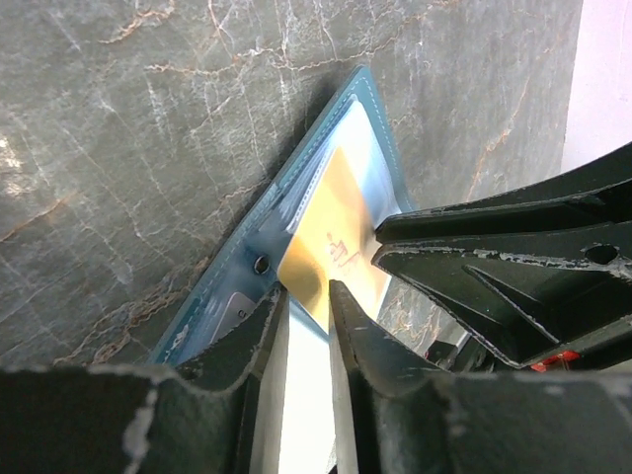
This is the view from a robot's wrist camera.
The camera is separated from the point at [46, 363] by 10 centimeters.
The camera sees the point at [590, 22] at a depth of 48 centimeters.
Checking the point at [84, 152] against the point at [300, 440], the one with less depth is the point at [84, 152].
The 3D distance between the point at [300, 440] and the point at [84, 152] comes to 14 centimeters.
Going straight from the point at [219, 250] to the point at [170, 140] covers 4 centimeters.
